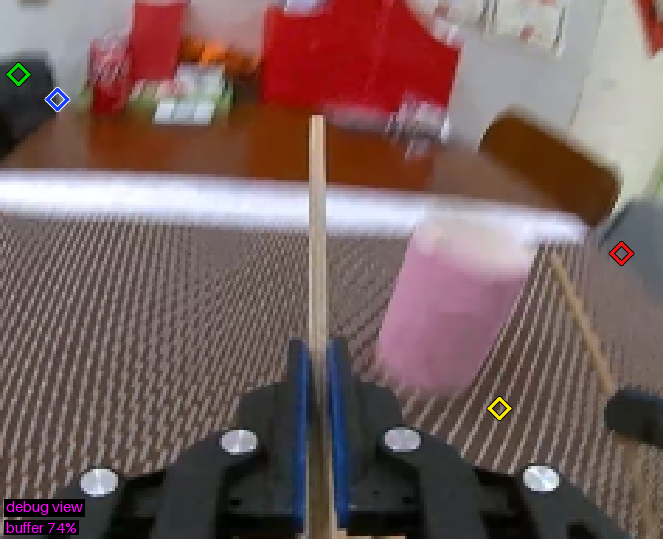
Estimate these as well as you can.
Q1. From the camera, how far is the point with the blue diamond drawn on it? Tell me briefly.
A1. Roughly 0.672 m from the viewpoint.

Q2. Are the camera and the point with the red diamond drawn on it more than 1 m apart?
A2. No

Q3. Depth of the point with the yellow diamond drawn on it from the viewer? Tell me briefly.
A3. 0.297 m, roughly.

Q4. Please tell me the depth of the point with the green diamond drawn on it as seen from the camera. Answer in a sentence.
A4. The camera is 0.582 m from the point with the green diamond drawn on it.

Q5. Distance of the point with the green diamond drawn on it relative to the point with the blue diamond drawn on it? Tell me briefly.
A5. 0.099 m or so.

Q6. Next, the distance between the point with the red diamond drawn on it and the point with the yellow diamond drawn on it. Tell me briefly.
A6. Looks like 0.501 m.

